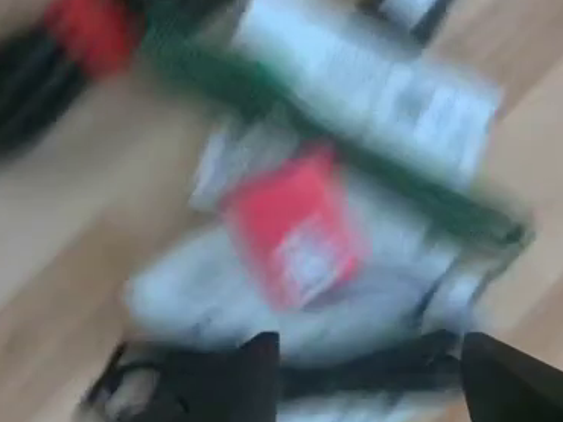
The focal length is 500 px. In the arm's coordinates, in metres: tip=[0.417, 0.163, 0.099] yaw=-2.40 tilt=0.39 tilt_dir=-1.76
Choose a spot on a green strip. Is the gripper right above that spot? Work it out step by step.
Green strip: at (340, 145)
Spot straight below the gripper: (313, 305)
Error right in the image ≈ 0.021 m
Error up in the image ≈ 0.053 m
Image right, in the arm's axes = (cos(yaw), sin(yaw)) = (cos(-2.40), sin(-2.40)) = (-0.737, -0.675)
Image up, in the arm's axes = (-sin(yaw), cos(yaw)) = (0.675, -0.737)
Move = error right × image right + error up × image up = 0.021 × (-0.737, -0.675) + 0.053 × (0.675, -0.737) = (0.020, -0.053) m
New position = tip + move = (0.417, 0.163) + (0.020, -0.053) = (0.437, 0.110) m
Length of the move = √(0.020² + (-0.053)²) = 0.057 m
Lined up (within 0.02 m)? 0.057 ≥ 0.02, so no
